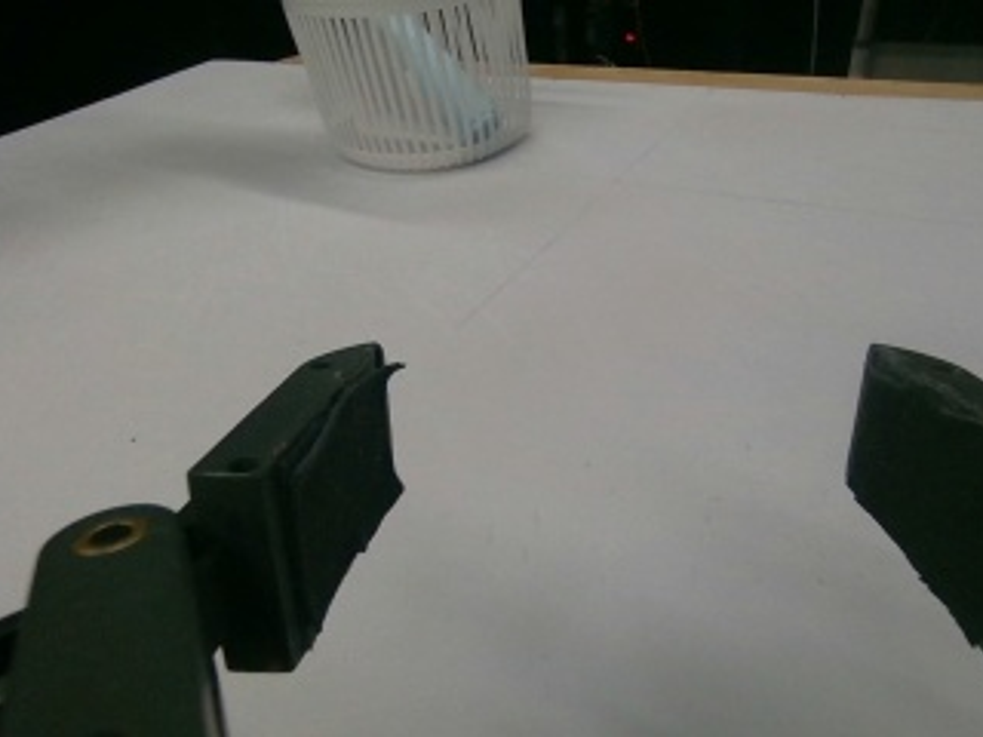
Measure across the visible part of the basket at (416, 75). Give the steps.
True span: about 11.8 cm
Edge pixels: (311, 85), (529, 85)
Span in the image = 529 - 311 = 218 px
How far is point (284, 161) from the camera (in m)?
0.40
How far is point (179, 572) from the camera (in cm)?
5.9
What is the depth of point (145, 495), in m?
0.20
